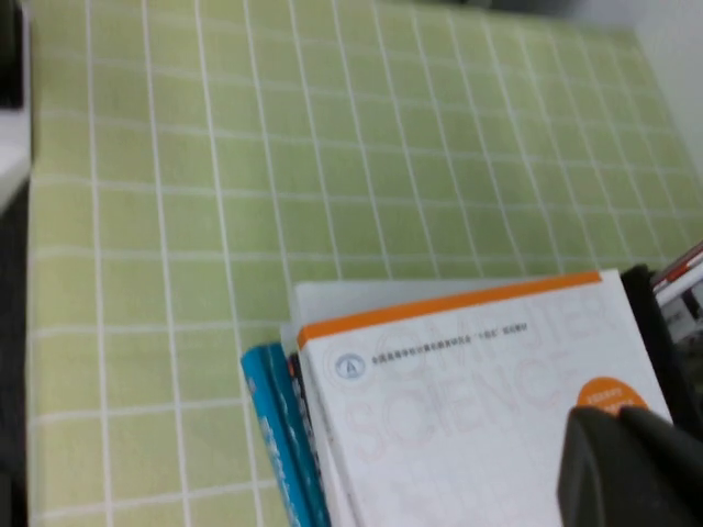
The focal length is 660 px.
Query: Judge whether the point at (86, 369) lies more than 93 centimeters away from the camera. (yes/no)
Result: no
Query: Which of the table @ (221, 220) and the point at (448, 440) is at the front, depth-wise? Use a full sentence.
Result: Of the two, the table @ (221, 220) and the point at (448, 440), the one nearest the camera is the point at (448, 440).
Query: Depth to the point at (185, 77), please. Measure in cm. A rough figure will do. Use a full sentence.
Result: Seen from the camera, the point at (185, 77) lies at a depth of 48 centimeters.
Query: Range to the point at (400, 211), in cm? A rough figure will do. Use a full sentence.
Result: The estimated depth of the point at (400, 211) from the camera is 50 centimeters.
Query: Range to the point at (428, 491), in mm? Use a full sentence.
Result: The estimated depth of the point at (428, 491) from the camera is 289 millimeters.
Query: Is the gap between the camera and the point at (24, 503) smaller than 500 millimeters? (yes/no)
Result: yes
